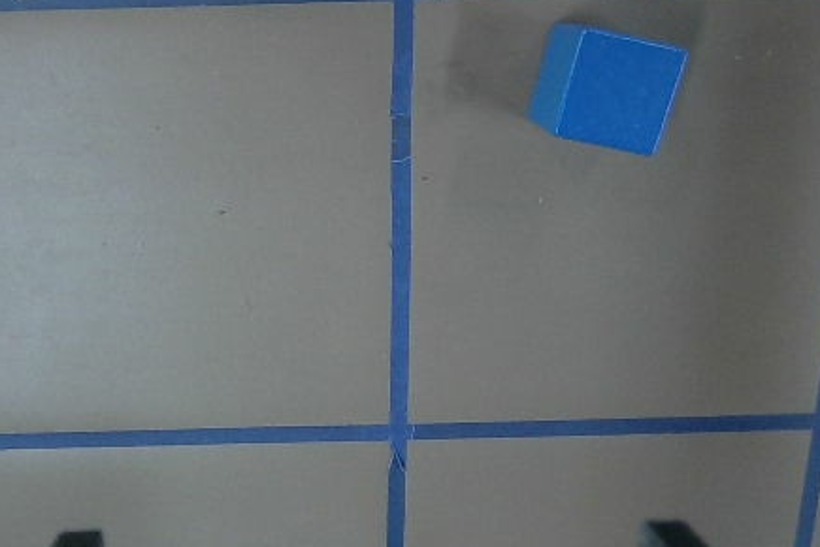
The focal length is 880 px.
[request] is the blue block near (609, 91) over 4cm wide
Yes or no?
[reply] Yes.
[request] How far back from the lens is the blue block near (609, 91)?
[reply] Depth: 39.0cm.
